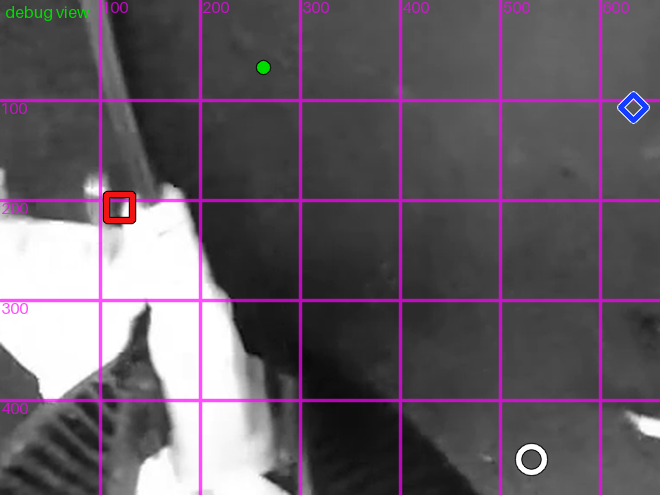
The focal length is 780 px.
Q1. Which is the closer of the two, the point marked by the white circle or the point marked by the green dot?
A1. Pretty sure it's the point marked by the green dot.

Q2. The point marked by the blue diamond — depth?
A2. I'd say 3.8 in.

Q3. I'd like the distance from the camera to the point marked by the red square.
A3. 4.0 in from the camera.

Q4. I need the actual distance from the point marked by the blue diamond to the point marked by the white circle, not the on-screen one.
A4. Close to 2.6 in.

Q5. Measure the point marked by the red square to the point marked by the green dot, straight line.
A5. That's roughly 1.1 in.

